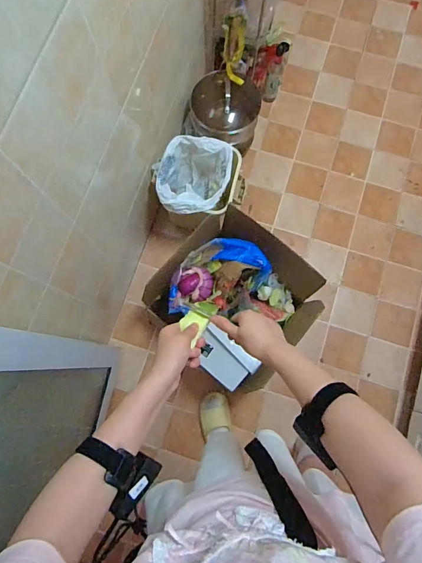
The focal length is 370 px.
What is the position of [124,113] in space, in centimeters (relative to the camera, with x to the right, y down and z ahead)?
(-21.1, -41.0, 90.2)

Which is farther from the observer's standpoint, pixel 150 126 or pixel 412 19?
pixel 412 19

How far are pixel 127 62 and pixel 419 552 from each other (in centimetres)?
94.8

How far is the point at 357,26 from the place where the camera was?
1.55 metres

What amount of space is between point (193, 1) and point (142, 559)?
133.7 cm

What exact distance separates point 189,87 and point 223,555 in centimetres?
130.3

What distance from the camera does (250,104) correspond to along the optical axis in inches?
51.42

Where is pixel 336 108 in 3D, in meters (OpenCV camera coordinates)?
(0.504, -0.695, 1.483)

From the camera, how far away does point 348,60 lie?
1.52 m

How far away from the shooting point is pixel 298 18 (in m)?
1.53

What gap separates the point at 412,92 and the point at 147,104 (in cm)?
112.2

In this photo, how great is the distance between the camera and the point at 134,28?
2.637ft

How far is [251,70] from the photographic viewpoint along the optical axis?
135.0 cm

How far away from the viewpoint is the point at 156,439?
1230mm

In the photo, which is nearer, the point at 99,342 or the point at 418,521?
the point at 418,521

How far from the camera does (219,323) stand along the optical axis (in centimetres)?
56.5

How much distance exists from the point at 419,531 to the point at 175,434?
1068 mm

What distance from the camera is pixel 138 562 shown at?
0.35 metres

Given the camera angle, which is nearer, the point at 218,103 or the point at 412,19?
the point at 218,103

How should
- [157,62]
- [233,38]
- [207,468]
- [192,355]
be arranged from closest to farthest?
1. [192,355]
2. [207,468]
3. [157,62]
4. [233,38]

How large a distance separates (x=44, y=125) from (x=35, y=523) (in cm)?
56.5

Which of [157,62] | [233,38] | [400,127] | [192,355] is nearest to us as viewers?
[192,355]

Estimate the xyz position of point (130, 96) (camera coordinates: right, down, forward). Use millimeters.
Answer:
(-192, -444, 883)
